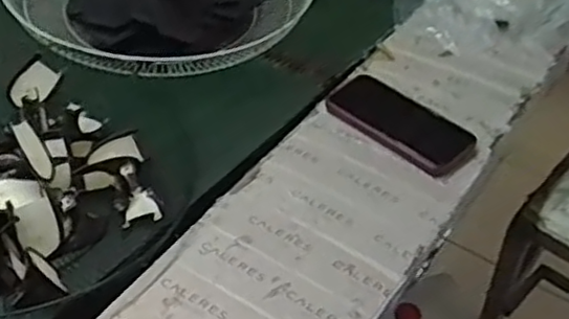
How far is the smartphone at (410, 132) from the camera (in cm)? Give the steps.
Edges: (338, 87), (466, 164)
Real size across the line of sight ≈ 16.9 cm
Apparent size = √((466 - 338)² + (164 - 87)²) = 149 px
Focal length ≈ 720 px
Distance = focal length × real size / apparent size = 720 × 16.9 / 149 = 81.7 cm
